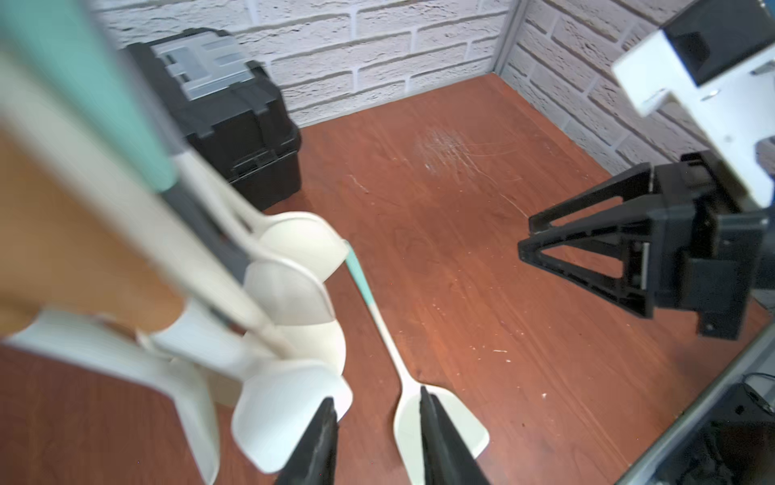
Checking the black toolbox seen at <216, 91> against the spatula seen at <474, 435>, the one nearer my gripper is the spatula.
